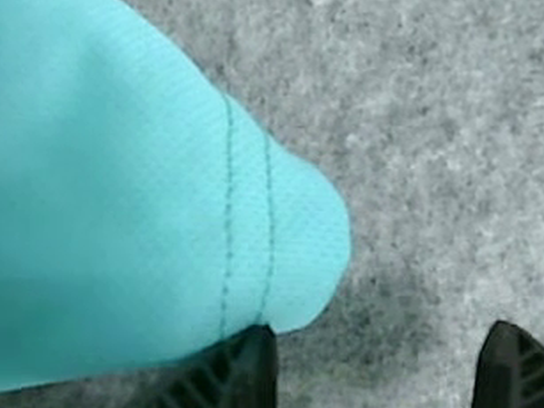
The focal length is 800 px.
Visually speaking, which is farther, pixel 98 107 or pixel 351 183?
pixel 351 183

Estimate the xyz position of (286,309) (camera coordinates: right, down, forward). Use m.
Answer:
(0.002, 0.016, 0.125)

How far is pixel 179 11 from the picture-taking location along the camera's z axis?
15.0 centimetres

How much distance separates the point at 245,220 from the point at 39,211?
29 mm

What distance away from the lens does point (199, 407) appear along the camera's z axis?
0.11m

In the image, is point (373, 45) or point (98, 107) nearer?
point (98, 107)

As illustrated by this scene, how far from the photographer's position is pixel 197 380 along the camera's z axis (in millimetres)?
115

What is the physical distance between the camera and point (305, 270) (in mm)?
123

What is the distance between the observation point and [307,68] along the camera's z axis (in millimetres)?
146

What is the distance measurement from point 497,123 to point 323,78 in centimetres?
3.2

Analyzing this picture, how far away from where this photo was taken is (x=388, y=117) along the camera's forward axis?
0.14 m

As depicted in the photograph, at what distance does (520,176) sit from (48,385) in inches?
3.70

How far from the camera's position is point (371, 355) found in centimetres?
14.4

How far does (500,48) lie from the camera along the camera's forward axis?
0.14m

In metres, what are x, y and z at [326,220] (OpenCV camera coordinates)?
(0.009, 0.003, 0.125)

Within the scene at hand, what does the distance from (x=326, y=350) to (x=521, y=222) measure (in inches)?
1.65

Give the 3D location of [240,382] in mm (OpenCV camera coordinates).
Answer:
(-4, 25, 115)

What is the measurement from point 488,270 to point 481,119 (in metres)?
0.03

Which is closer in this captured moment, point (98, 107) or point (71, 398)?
point (98, 107)

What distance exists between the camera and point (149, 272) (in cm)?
11.7

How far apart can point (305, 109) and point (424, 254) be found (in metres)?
0.03
